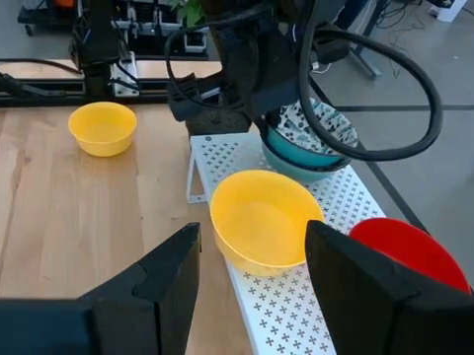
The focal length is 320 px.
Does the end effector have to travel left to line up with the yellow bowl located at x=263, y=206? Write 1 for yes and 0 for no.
0
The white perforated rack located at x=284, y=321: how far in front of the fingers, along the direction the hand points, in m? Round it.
0.14
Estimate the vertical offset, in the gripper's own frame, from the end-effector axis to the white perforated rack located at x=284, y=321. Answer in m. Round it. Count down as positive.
0.17
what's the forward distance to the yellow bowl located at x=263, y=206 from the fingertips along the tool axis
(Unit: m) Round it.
0.25
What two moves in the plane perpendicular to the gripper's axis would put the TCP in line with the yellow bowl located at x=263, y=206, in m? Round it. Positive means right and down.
(0.04, 0.11)
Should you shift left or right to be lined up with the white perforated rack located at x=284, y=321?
right
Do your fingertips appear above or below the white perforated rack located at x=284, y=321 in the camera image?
above
